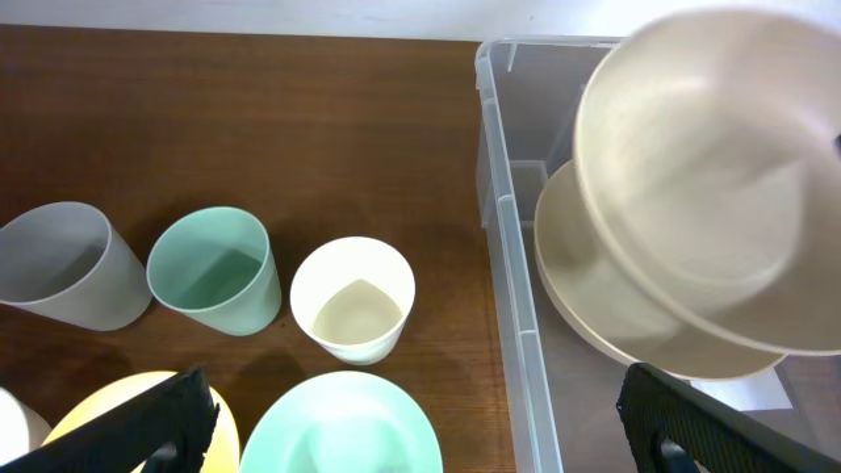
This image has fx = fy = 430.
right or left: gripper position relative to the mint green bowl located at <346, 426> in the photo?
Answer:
right
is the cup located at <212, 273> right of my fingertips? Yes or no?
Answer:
no
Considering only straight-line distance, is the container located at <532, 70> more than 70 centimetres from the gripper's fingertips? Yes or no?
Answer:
no
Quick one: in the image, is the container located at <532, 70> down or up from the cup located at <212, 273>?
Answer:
up
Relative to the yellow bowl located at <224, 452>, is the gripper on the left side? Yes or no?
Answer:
no
